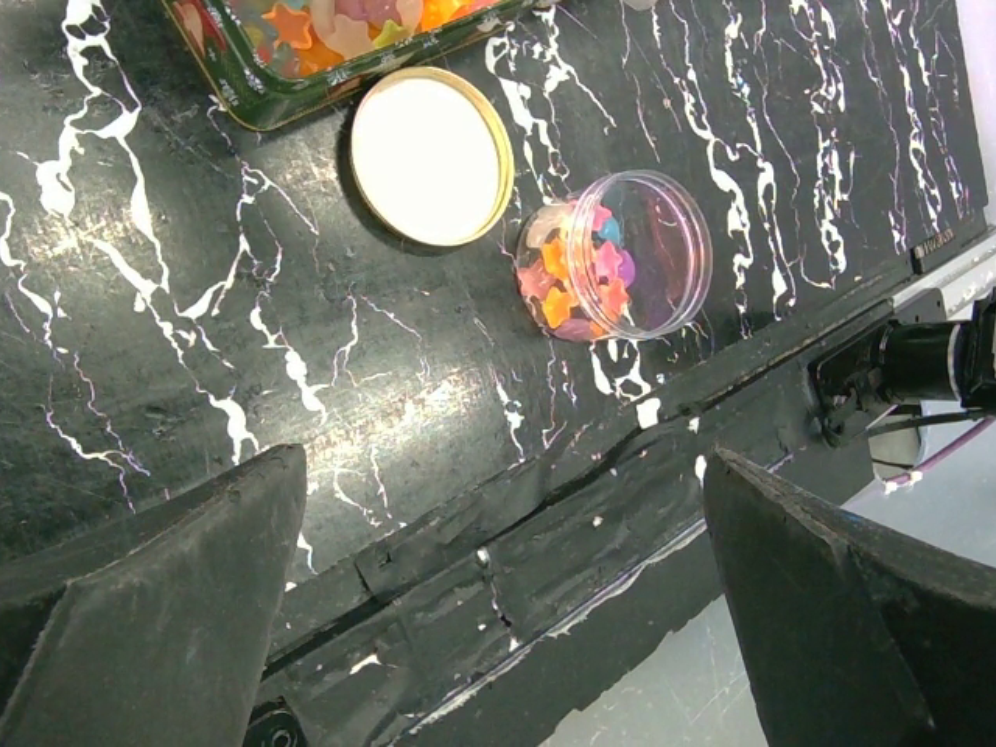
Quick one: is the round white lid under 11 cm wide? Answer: Yep
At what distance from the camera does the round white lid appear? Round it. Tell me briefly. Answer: I'd estimate 33 cm.
